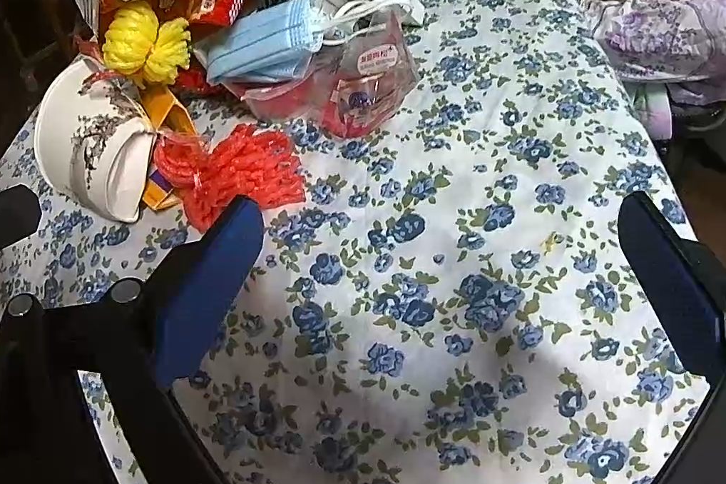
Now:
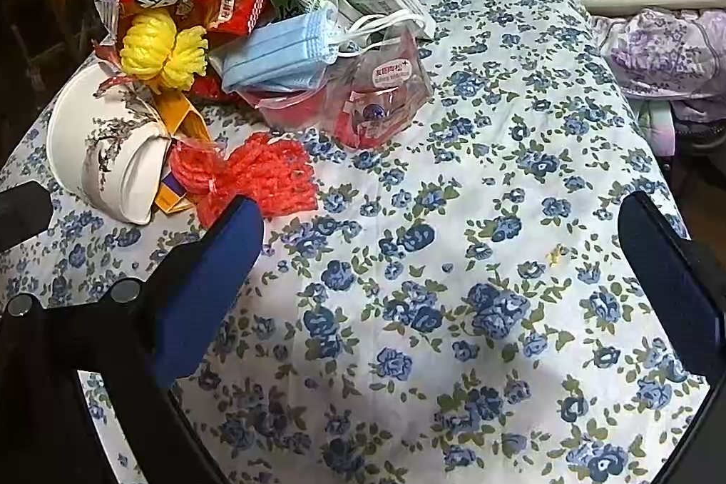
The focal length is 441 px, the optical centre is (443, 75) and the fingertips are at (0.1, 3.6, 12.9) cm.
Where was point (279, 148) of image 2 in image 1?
[264, 140]
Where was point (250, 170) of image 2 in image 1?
[234, 163]
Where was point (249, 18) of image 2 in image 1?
[231, 7]
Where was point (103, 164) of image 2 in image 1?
[88, 162]
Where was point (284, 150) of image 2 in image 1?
[270, 141]
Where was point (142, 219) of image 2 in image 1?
[131, 217]
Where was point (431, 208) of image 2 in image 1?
[421, 198]
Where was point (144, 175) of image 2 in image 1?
[130, 172]
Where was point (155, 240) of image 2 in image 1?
[144, 237]
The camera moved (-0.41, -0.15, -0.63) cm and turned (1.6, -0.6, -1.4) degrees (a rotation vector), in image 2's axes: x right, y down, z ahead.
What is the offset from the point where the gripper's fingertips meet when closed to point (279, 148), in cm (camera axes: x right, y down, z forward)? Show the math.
Match in image 1: (264, 140)
Lens distortion: too large to triangulate
Estimated depth ≈ 20.2 cm
Right of the camera ≈ -7.9 cm
Down from the camera ≈ 3.6 cm
Offset = (right, down, depth) - fingertips = (-7.9, 3.6, 20.2) - (0.1, 3.6, 12.9) = (-8.0, 0.0, 7.3) cm
Would the fingertips close on that exact spot? no
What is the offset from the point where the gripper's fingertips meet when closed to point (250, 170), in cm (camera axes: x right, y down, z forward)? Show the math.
Match in image 1: (234, 163)
Lens distortion: too large to triangulate
Estimated depth ≈ 18.8 cm
Right of the camera ≈ -9.0 cm
Down from the camera ≈ 4.4 cm
Offset = (right, down, depth) - fingertips = (-9.0, 4.4, 18.8) - (0.1, 3.6, 12.9) = (-9.1, 0.8, 5.9) cm
Would the fingertips close on that exact spot? no
